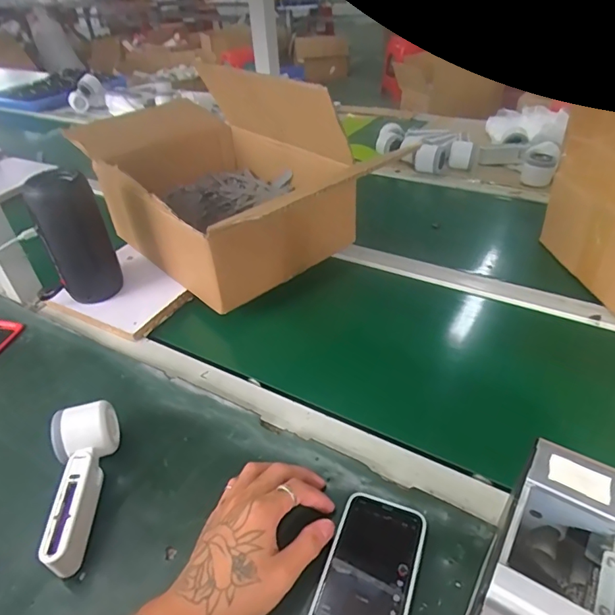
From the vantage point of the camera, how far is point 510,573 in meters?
0.267

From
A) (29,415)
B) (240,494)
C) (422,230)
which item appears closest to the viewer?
(240,494)

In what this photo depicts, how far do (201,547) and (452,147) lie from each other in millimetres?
944

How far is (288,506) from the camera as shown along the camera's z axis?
408 millimetres

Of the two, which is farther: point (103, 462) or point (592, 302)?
point (592, 302)

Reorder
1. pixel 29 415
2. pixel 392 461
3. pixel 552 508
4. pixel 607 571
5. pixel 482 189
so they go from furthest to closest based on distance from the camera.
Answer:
pixel 482 189 > pixel 29 415 > pixel 392 461 > pixel 552 508 > pixel 607 571

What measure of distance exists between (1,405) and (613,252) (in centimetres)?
81.1

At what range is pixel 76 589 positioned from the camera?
0.411 meters

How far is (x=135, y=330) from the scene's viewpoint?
650 mm

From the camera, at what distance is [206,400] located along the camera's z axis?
0.558 m

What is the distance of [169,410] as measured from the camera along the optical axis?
1.813 feet

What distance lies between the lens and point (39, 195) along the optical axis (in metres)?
0.620

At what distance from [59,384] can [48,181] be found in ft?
0.893

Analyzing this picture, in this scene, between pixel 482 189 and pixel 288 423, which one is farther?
pixel 482 189

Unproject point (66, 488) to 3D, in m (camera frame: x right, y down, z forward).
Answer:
(-0.226, 0.170, 0.440)

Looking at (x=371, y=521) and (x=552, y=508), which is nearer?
(x=552, y=508)

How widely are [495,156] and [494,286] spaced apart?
47.9 centimetres

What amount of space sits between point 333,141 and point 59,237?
412mm

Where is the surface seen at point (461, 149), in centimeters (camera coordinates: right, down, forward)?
(33.6, -34.5, 102.7)

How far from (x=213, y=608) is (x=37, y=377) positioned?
0.405 meters

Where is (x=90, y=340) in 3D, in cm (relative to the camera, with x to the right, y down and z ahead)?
(-30.5, 4.7, 66.1)

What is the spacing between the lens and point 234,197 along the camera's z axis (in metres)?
0.834

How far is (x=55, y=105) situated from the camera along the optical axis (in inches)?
70.69
